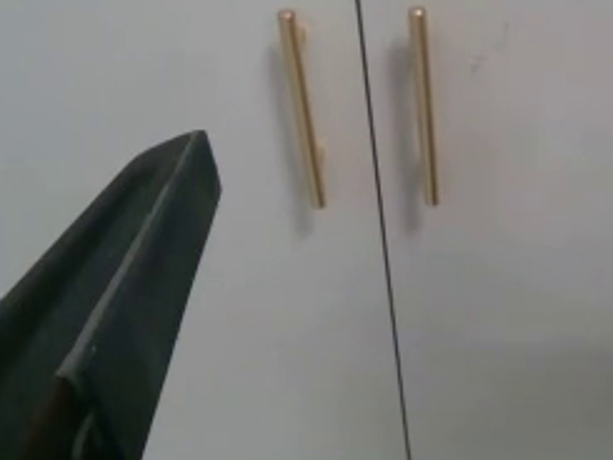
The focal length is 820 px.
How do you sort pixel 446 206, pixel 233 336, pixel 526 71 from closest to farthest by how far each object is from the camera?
pixel 526 71, pixel 446 206, pixel 233 336

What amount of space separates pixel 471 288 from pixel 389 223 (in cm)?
9.0

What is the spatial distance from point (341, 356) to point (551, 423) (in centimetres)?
20.6

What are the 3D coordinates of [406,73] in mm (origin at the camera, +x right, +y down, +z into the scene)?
(66, -102, 529)

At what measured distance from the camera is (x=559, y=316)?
0.644 metres

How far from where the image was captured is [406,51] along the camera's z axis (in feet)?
1.701

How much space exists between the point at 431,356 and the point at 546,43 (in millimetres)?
297

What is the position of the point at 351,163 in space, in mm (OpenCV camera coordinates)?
(33, -46, 578)

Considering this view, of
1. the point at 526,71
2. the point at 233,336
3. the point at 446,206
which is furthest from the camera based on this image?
the point at 233,336

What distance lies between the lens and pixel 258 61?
53.9 centimetres

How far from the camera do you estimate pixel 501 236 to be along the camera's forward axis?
1.971 feet

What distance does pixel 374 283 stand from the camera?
0.644 m

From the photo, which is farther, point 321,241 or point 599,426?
point 599,426

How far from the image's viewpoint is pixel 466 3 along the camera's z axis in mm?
493

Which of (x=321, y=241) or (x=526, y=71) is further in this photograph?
(x=321, y=241)

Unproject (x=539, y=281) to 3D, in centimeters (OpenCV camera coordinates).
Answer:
(18.3, 4.1, 62.4)

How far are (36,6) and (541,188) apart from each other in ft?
1.152

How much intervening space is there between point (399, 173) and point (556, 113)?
11.8 cm

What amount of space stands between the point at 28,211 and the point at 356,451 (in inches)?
14.02

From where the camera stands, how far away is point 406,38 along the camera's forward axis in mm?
513

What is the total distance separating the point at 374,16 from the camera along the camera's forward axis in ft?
1.661

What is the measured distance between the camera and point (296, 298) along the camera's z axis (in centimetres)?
66.5
